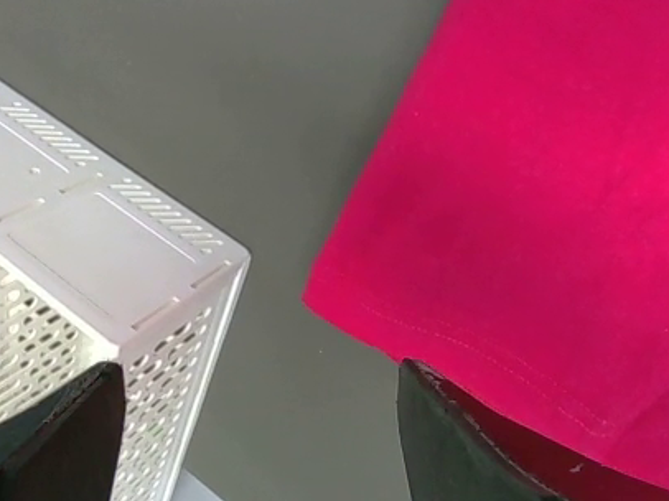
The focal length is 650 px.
Q1. Suppose the image were accidentally flipped left-to-right. On which side of centre would the red cloth located at (551, 236) then be, left or right?
A1. left

Q2. Were the photo reflected across its horizontal midline, where would the white slotted organizer located at (35, 261) end up, left or right?
A2. left

